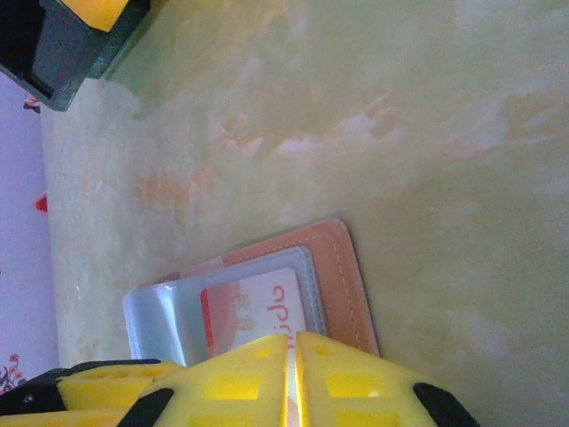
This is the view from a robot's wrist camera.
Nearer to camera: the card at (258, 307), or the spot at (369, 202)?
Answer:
The spot at (369, 202), by the look of it.
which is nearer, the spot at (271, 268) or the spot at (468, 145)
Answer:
It looks like the spot at (468, 145) is nearer.
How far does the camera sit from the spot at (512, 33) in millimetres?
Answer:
It's about 61 mm away.
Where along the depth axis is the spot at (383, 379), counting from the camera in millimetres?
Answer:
About 66 mm.
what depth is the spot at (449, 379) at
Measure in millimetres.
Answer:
It's about 73 mm away.
